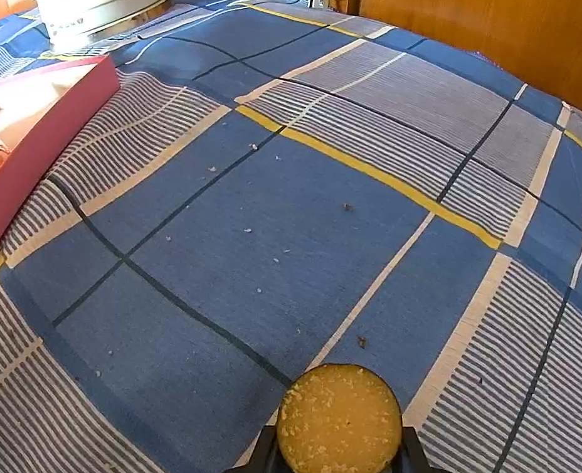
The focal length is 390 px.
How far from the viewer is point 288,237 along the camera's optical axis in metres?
0.165

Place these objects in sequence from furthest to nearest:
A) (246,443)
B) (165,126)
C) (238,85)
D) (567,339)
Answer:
(238,85) > (165,126) > (567,339) > (246,443)

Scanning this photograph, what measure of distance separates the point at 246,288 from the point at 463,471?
10.5 cm

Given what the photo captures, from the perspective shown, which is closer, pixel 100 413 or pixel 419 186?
pixel 100 413

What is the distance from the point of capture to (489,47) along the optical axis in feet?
1.019

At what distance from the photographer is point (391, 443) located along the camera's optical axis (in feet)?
0.295

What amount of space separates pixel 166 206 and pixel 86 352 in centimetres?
7.6

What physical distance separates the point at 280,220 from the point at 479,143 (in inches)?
5.27

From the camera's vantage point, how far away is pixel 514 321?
0.138m

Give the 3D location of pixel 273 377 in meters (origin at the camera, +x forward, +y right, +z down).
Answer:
(0.126, -0.006, 0.048)

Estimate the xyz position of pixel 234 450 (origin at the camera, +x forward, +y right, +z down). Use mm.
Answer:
(110, -20, 67)

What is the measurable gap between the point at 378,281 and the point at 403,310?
0.051 feet

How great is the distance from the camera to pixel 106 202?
0.179 m

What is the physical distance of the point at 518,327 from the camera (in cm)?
13.6

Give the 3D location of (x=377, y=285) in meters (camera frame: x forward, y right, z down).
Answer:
(0.149, 0.034, 0.019)

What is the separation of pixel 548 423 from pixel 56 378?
19.3 centimetres

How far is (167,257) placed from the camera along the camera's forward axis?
15.9 centimetres

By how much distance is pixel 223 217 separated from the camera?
17.2 cm

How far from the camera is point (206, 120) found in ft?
0.711

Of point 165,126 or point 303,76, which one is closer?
point 165,126

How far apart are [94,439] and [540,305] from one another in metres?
0.189

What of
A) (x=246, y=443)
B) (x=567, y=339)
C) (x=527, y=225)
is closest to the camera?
(x=246, y=443)

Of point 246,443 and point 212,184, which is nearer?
point 246,443
